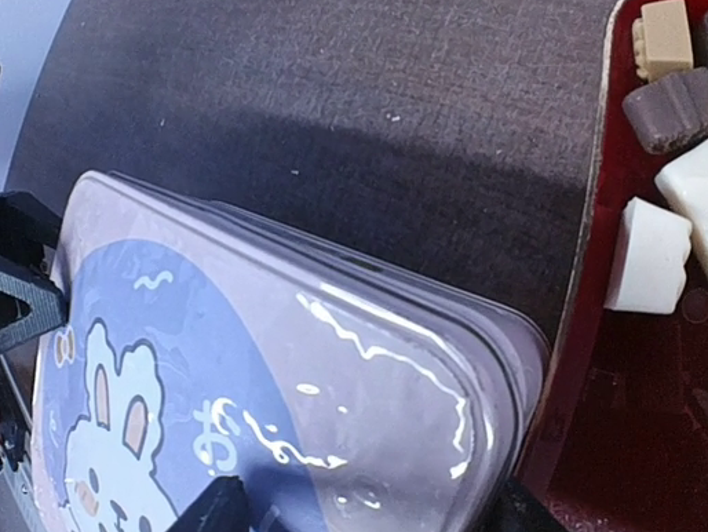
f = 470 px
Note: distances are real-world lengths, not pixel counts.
Measured point to point, the spot at (361, 433) and the spot at (329, 462) are 1.0 centimetres apart.
In this image, the spot at (407, 138) is behind the spot at (469, 445) by roughly 9.2 centimetres.
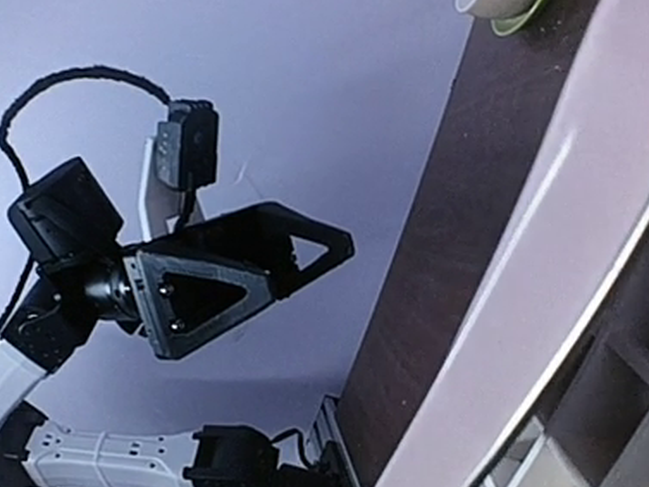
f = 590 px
Measured point to point, the spot at (309, 26) and the spot at (49, 439) are 58.8 centimetres apart.
In this image, the spot at (310, 443) is behind the spot at (162, 152) by roughly 43.0 centimetres.
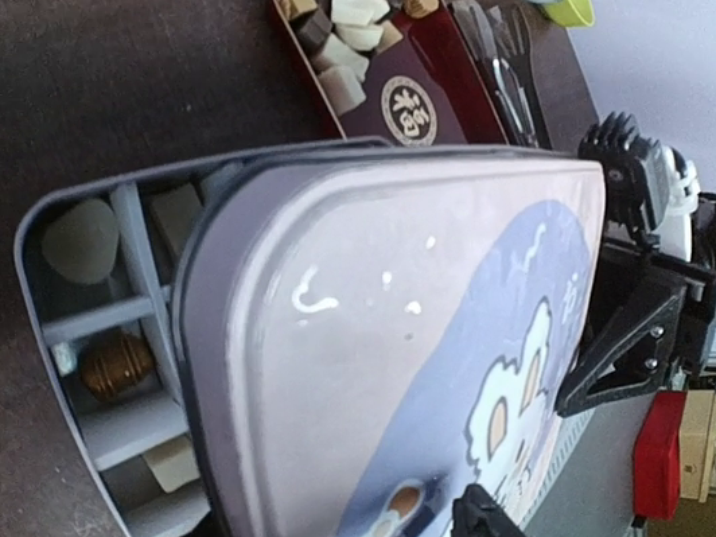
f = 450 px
Measured point to point, the spot at (349, 377) and the spot at (168, 54) are 21.0 centimetres apart.
In this image, the spot at (2, 77) is behind the spot at (349, 377) by roughly 8.2 centimetres.
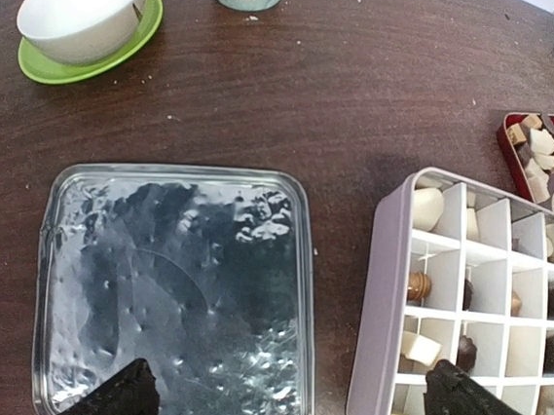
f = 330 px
Measured point to point, the spot at (535, 272) and the spot at (361, 385) are 16.4 centimetres apart.
